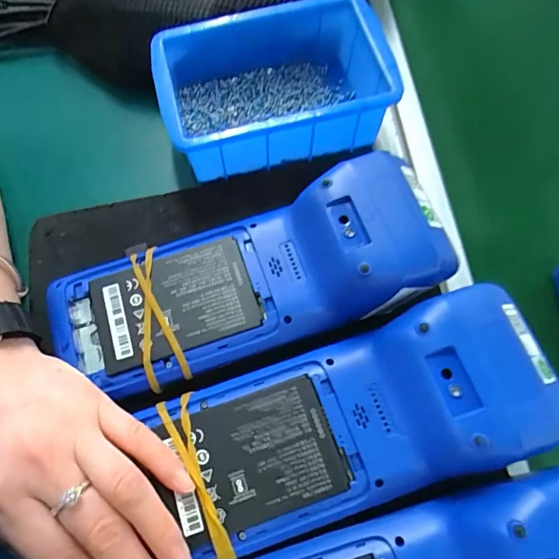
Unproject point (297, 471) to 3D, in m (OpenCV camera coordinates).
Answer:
(0.009, 0.094, 0.227)

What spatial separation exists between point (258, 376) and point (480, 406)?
10.7 centimetres

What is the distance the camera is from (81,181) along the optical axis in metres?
0.367

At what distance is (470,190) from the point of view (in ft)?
2.753

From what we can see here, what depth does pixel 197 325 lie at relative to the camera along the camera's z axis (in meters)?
0.255

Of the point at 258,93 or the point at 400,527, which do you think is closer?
the point at 400,527

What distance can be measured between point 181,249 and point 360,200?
10.9 cm

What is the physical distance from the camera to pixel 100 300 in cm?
26.3

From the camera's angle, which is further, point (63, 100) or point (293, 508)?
point (63, 100)

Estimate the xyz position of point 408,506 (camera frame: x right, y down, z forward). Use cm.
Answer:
(6.3, 11.2, 23.2)

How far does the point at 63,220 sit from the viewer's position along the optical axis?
0.298m

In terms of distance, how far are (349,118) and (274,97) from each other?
0.075 meters

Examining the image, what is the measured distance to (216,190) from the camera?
0.315 m

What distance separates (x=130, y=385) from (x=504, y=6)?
54.3 centimetres

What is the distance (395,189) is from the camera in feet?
0.825

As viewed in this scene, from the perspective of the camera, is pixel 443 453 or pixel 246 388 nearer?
pixel 443 453

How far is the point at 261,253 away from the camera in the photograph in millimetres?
267

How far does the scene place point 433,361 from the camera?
219 millimetres

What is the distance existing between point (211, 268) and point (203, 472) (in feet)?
0.361

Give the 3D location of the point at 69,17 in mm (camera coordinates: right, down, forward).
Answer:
(-159, -199, 341)

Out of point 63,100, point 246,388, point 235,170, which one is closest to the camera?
point 246,388

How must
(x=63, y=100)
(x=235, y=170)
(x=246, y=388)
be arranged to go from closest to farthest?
(x=246, y=388) → (x=235, y=170) → (x=63, y=100)

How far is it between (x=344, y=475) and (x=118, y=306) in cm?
15.1
